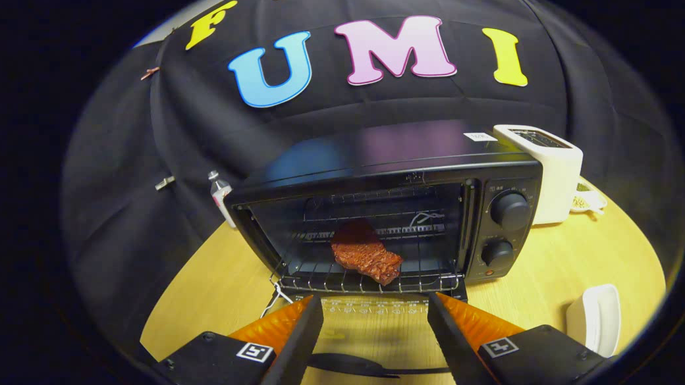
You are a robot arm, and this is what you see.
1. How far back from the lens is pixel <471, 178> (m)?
Around 0.152 m
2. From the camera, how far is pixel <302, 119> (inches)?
Around 26.7 in
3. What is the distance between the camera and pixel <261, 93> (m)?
Around 0.641 m
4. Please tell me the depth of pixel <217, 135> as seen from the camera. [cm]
Around 69.0 cm
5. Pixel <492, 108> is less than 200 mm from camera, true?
Nope
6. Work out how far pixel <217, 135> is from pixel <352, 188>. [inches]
Around 29.5 in
